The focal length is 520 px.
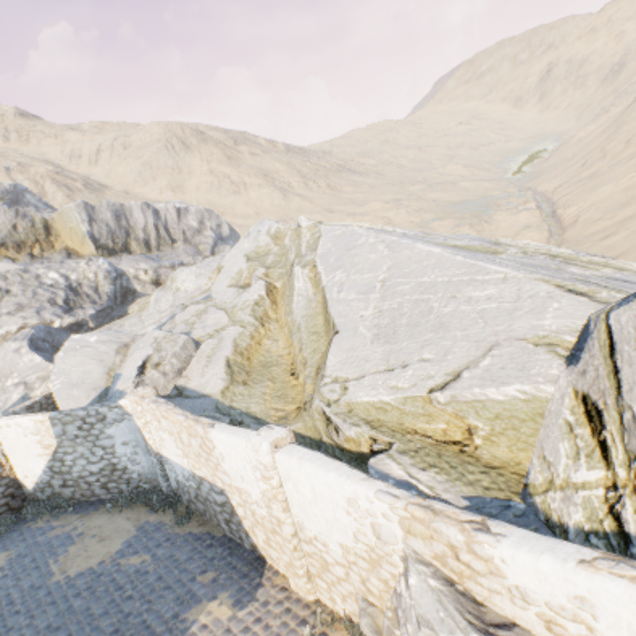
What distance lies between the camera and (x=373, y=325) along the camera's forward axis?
12436 millimetres

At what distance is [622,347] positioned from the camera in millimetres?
6282

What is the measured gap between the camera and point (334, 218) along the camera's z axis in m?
65.3

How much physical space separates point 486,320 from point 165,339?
10.7 m

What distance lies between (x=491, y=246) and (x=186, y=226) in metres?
30.1

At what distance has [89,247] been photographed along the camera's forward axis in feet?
112

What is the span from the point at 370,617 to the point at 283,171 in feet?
259

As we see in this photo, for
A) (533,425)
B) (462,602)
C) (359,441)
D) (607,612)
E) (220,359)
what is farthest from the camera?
(220,359)

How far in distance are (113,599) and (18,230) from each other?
99.7 ft

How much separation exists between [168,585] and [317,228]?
1447 cm

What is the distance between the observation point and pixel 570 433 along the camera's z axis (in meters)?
6.79

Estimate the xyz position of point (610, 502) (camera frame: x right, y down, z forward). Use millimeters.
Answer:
(3483, 2226, 6133)

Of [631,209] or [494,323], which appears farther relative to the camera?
[631,209]

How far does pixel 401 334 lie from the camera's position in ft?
37.7

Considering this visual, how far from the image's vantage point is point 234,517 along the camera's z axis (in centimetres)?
1092

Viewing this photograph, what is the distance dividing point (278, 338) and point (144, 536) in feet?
23.1

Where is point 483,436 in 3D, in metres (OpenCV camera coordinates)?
(2.80, 2.05, 8.78)

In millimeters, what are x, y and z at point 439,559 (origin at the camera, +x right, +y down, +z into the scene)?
(1445, 2891, 5970)

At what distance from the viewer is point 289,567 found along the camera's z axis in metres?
9.13

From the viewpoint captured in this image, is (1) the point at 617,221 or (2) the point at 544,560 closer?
(2) the point at 544,560

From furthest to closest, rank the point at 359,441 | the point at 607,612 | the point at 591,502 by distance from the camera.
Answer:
the point at 359,441, the point at 591,502, the point at 607,612

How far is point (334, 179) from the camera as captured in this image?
82735 millimetres
